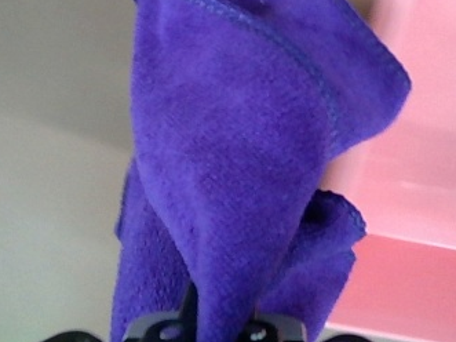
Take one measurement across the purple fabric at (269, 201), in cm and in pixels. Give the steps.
Real size ≈ 7.3 cm
Edge pixels: (123, 194), (352, 205)
Size in pixels = √((352 - 123)² + (205 - 194)²) = 229 px
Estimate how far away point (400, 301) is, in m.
0.391
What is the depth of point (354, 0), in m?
0.369
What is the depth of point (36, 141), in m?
0.435
